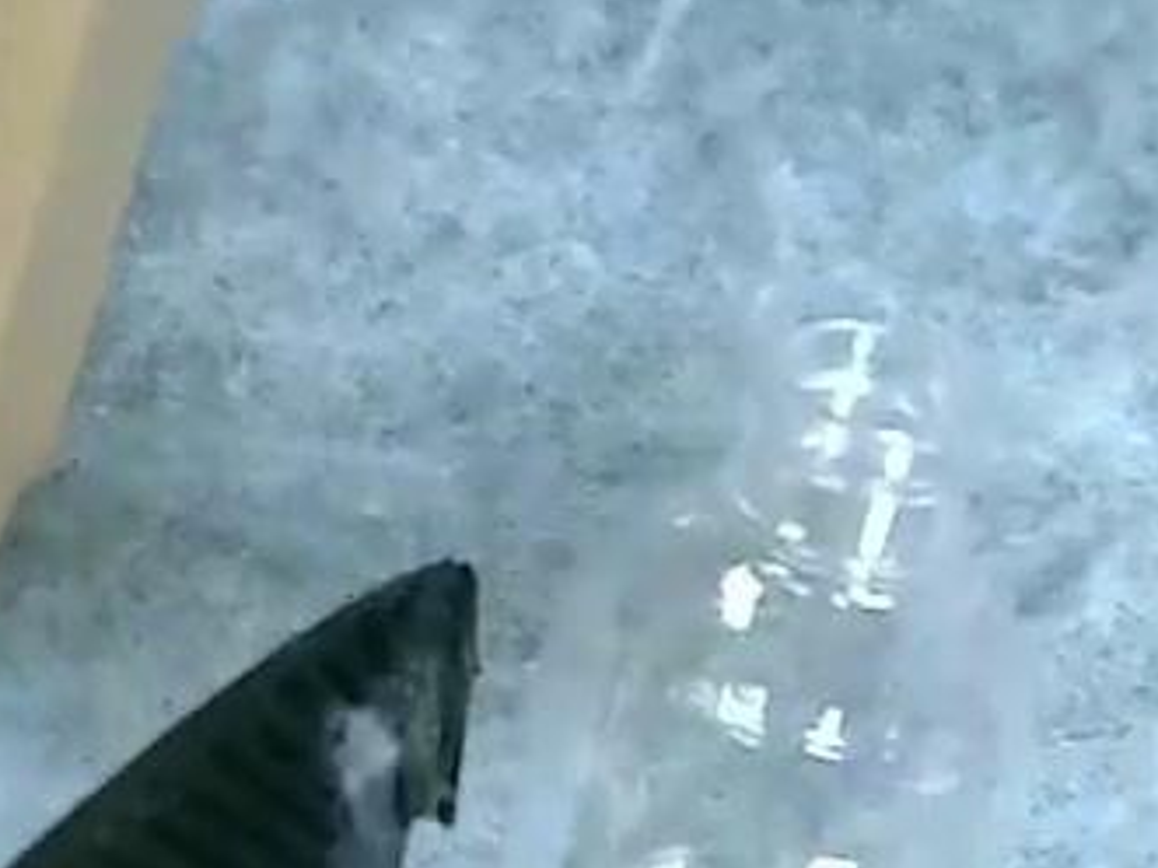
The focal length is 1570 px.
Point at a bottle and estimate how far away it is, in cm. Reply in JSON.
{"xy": [774, 754], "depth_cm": 16.1}
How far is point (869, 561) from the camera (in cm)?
14.9
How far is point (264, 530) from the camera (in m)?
0.151
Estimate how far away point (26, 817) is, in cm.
17.3
